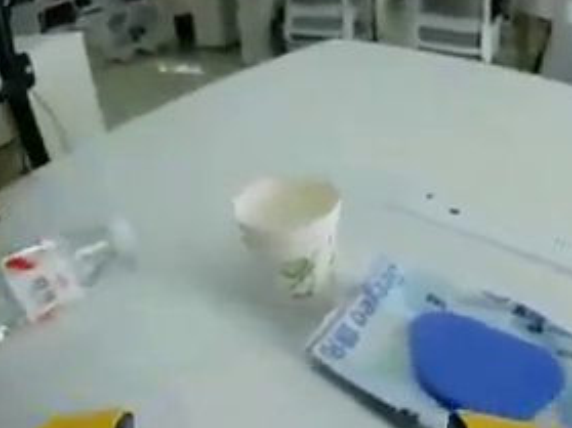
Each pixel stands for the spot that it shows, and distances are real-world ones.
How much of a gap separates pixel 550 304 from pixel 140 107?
115.07 inches

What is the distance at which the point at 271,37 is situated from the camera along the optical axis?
3.355 metres

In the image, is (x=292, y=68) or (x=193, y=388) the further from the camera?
(x=292, y=68)

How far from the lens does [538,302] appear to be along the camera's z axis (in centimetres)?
29.5

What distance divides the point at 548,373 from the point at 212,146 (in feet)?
1.504

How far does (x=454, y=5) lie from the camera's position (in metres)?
2.072

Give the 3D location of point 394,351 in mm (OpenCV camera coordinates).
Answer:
(72, 90, 271)

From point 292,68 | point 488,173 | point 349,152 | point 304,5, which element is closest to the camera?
point 488,173

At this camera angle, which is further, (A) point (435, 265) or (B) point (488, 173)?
(B) point (488, 173)

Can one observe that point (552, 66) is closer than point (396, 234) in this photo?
No

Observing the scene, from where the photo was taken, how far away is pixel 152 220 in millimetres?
425

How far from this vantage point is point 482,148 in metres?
0.505

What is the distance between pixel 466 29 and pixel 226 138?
6.927 ft

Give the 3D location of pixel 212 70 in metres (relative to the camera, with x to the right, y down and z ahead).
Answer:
(-0.607, -1.193, 3.433)

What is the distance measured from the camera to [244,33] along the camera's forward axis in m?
3.424

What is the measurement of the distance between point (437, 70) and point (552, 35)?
2.464 ft

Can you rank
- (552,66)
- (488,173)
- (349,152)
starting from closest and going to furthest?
1. (488,173)
2. (349,152)
3. (552,66)

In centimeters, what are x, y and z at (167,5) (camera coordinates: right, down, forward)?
(-131.2, -233.7, 431.4)

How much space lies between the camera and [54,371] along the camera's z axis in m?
0.271

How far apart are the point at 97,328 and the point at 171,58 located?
13.522 ft

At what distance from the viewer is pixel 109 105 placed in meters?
2.964

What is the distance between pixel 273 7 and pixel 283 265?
3413 mm

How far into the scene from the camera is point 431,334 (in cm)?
27.0
